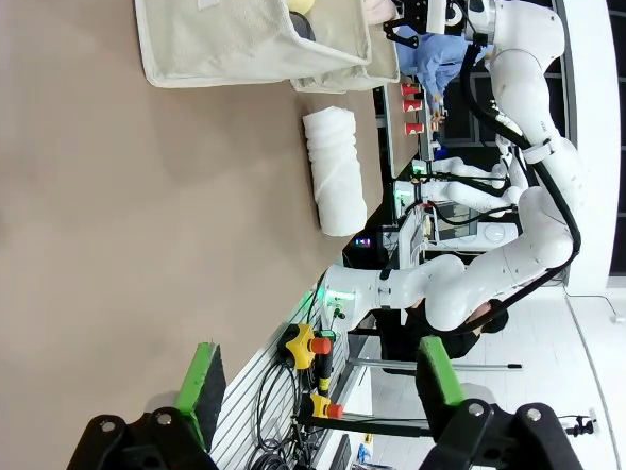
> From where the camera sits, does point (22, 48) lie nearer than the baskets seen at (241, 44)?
yes
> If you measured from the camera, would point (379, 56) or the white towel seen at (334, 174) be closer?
white towel seen at (334, 174)
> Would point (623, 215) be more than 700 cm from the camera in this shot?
no
